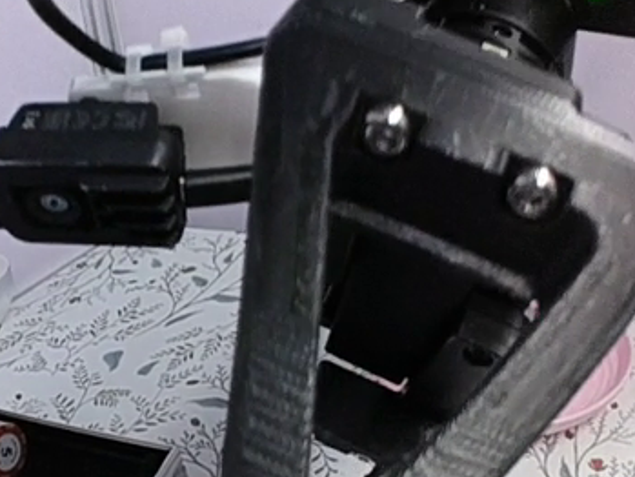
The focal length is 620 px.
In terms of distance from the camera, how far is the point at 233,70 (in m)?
0.141

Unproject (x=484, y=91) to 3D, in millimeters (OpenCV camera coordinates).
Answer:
(22, -19, 78)

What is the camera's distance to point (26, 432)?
378 mm

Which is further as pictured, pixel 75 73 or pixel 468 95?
pixel 75 73

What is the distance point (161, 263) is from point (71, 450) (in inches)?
13.48

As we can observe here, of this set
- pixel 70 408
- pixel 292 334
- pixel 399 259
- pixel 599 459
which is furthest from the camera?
pixel 70 408

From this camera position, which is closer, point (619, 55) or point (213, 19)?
point (619, 55)

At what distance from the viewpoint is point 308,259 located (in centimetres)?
7.3

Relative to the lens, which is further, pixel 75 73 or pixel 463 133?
pixel 75 73

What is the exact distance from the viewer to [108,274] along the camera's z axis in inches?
26.29

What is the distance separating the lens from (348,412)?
113 millimetres

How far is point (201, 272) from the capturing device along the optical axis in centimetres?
65.0

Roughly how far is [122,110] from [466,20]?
80 mm

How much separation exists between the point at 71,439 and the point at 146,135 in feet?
0.996

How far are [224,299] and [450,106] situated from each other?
52.8 cm

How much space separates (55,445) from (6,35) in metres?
0.497

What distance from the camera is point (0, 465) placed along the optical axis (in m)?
0.349

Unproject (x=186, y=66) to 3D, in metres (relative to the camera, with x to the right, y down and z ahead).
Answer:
(-0.030, -0.041, 0.140)

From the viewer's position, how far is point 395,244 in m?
0.090

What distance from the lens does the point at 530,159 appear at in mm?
76

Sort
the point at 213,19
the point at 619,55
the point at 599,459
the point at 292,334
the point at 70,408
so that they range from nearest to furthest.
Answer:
the point at 292,334 → the point at 599,459 → the point at 70,408 → the point at 619,55 → the point at 213,19

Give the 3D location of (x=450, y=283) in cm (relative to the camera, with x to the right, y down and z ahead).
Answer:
(2.0, 0.7, 9.4)

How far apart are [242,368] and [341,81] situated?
0.038 metres
